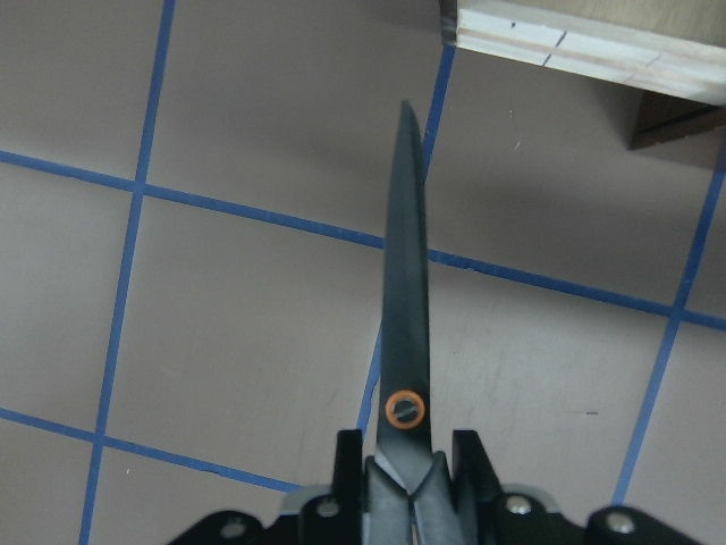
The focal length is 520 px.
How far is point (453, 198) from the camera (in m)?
0.45
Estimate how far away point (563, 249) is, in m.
0.45
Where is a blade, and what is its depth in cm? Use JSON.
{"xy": [404, 449], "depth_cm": 14.6}
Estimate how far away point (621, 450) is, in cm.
46.6
